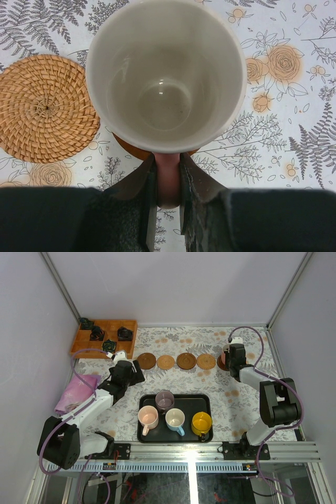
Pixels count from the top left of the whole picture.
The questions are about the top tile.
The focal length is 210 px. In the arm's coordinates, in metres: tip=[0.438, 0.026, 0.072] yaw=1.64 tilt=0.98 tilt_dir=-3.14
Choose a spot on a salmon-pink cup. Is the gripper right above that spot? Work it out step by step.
Salmon-pink cup: at (165, 73)
Where the gripper would land: (168, 153)
Error right in the picture: about -0.004 m
Error up in the picture: about 0.056 m
Picture right, in the arm's axes = (cos(yaw), sin(yaw)) = (cos(1.64), sin(1.64)) = (-0.069, 0.998)
Picture up, in the arm's axes = (-sin(yaw), cos(yaw)) = (-0.998, -0.069)
Move = error right * picture right + error up * picture up = -0.004 * (-0.069, 0.998) + 0.056 * (-0.998, -0.069) = (-0.056, -0.008) m
New position = tip + move = (0.438, 0.026) + (-0.056, -0.008) = (0.382, 0.018) m
Length of the move = sqrt((-0.056)^2 + (-0.008)^2) = 0.057 m
Lined up (within 0.02 m)? 0.057 >= 0.02, so no
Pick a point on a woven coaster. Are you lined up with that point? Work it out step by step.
Woven coaster: at (45, 107)
Where the gripper would land: (168, 153)
Error right in the picture: about -0.116 m
Error up in the picture: about 0.043 m
Picture right, in the arm's axes = (cos(yaw), sin(yaw)) = (cos(1.64), sin(1.64)) = (-0.069, 0.998)
Picture up, in the arm's axes = (-sin(yaw), cos(yaw)) = (-0.998, -0.069)
Move = error right * picture right + error up * picture up = -0.116 * (-0.069, 0.998) + 0.043 * (-0.998, -0.069) = (-0.035, -0.119) m
New position = tip + move = (0.438, 0.026) + (-0.035, -0.119) = (0.403, -0.093) m
Length of the move = sqrt((-0.035)^2 + (-0.119)^2) = 0.124 m
Lined up (within 0.02 m)? 0.124 >= 0.02, so no
